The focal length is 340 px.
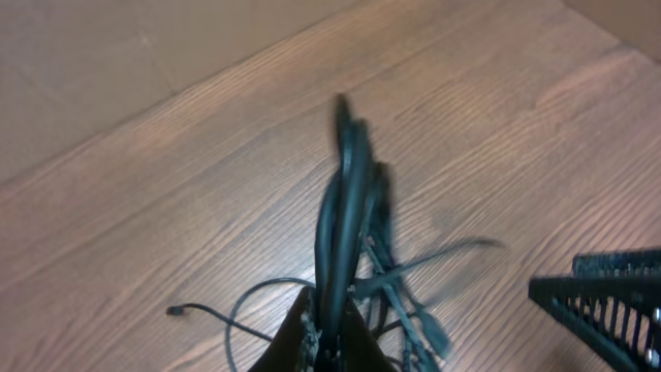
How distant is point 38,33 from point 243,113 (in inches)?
10.52

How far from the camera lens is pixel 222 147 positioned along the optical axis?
0.533 metres

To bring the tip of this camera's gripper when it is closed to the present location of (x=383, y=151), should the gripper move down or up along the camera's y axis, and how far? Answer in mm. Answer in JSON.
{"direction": "up", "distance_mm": 89}

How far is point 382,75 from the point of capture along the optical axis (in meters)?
0.595

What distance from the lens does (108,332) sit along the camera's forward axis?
1.371ft

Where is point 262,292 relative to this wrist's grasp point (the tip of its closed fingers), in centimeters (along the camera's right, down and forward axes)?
(-8.9, 10.5, 34.3)

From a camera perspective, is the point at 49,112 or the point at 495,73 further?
the point at 495,73

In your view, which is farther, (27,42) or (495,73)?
(495,73)

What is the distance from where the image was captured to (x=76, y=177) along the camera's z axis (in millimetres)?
510

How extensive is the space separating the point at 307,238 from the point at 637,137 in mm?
557

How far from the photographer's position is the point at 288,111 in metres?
0.563

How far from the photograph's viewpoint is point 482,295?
43.7 cm

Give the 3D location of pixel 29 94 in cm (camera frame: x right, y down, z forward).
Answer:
(-40.2, -12.3, 44.2)

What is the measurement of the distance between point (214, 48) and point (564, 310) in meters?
0.580

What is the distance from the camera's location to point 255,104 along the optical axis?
568mm

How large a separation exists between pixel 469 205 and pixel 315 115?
0.280 meters

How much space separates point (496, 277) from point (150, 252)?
472 mm

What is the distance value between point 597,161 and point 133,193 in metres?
0.716

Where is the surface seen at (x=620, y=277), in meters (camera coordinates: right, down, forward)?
(0.152, 0.048, 0.175)

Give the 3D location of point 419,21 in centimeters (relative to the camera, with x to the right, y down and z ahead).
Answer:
(17.3, -32.6, 65.7)

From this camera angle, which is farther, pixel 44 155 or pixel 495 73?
pixel 495 73

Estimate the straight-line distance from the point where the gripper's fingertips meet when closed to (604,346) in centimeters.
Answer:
17.9

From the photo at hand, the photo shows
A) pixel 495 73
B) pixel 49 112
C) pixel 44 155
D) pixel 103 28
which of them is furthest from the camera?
pixel 495 73

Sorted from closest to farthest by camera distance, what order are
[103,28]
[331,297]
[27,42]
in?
1. [331,297]
2. [27,42]
3. [103,28]

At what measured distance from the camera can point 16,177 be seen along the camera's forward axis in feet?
1.671

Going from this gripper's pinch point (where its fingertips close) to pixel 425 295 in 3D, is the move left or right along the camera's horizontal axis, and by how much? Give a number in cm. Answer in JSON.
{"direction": "right", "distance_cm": 12.3}

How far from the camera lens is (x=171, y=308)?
0.428 meters
